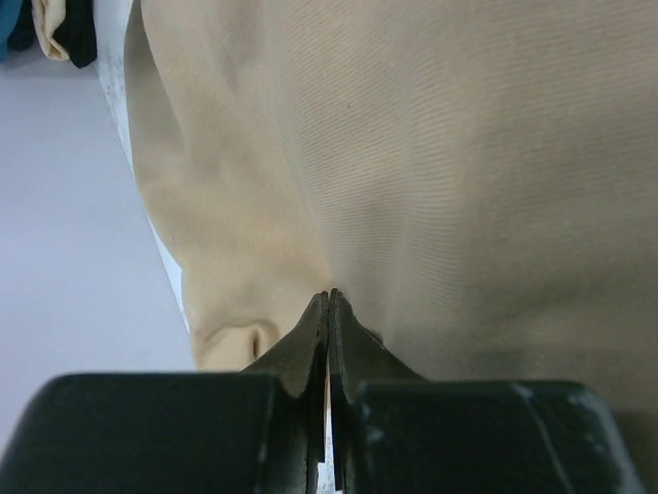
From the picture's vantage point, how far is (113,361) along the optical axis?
17.54 inches

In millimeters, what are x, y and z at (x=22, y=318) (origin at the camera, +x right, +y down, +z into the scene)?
(-322, 72, 410)

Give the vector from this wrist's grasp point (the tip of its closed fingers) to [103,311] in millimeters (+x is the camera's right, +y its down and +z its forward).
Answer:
(-260, 52, 302)

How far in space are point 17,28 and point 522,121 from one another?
0.56 m

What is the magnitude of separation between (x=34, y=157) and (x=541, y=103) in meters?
0.54

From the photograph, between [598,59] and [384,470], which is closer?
[384,470]

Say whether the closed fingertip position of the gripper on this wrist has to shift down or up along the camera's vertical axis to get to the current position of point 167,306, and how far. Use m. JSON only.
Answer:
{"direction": "down", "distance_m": 0.051}

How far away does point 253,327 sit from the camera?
0.609 feet

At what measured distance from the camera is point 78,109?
486 mm

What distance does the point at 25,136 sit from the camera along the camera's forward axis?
448mm

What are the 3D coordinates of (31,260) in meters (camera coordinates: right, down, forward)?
(-0.324, 0.013, 0.425)

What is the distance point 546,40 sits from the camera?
67 mm

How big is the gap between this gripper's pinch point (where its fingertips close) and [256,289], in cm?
4.6

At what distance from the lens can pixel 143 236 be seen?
19.43 inches

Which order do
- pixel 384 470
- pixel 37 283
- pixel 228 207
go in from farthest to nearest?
pixel 37 283 > pixel 228 207 > pixel 384 470

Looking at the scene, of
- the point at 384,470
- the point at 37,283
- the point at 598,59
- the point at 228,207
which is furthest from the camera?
the point at 37,283

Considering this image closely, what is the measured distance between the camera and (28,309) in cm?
41.4

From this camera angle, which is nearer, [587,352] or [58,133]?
[587,352]

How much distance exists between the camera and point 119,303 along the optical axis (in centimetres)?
46.3

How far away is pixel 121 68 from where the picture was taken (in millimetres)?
398

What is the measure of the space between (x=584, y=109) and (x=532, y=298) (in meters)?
0.04

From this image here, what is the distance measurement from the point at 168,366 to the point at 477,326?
460mm

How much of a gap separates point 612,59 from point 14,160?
21.61 inches

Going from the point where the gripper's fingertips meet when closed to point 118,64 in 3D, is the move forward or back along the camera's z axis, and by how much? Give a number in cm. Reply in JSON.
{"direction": "forward", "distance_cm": 25.5}

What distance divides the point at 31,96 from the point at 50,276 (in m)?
0.21

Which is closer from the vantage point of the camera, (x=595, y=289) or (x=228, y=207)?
(x=595, y=289)

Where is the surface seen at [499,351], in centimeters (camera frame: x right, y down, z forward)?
(4.0, 2.5, 9.7)
